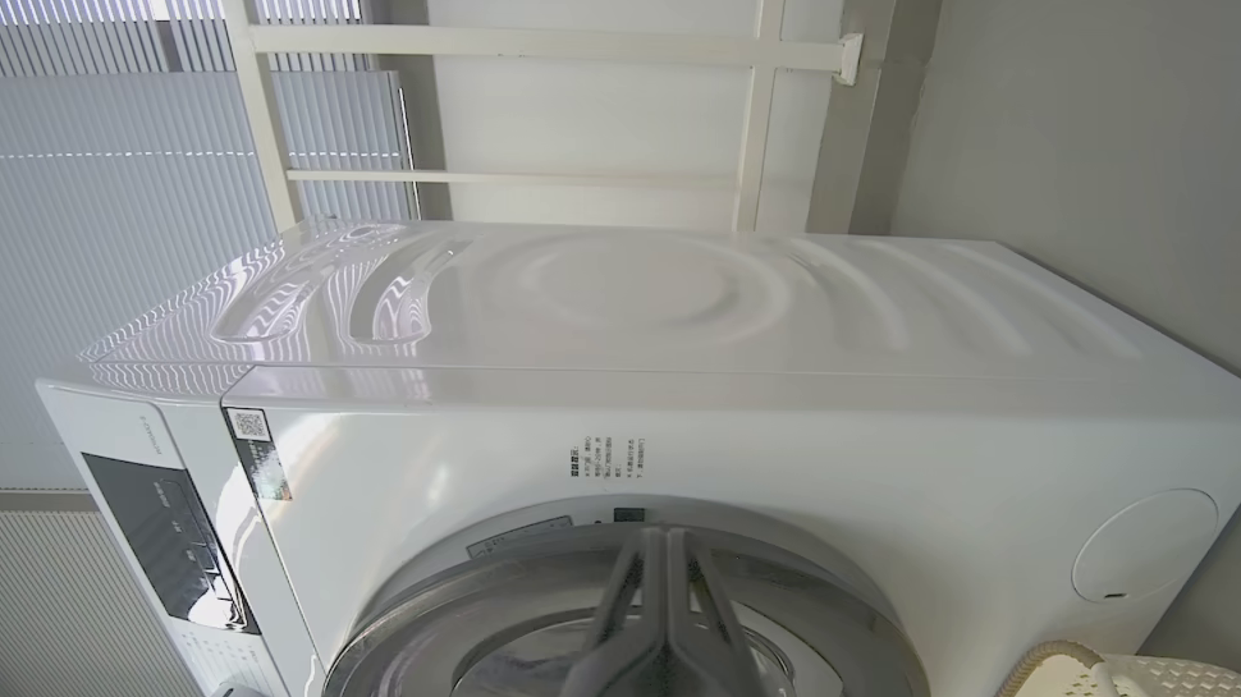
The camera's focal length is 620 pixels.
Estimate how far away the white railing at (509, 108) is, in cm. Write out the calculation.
True size ≈ 78.8 cm
Endpoints: (246, 108), (770, 108)
Apparent size = 770 - 246 = 524 px
Depth = focal length * true size / apparent size = 620 * 78.8 / 524 = 93.2 cm
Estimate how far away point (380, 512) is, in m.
0.398
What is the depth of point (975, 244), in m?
0.664
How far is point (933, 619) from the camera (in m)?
0.462
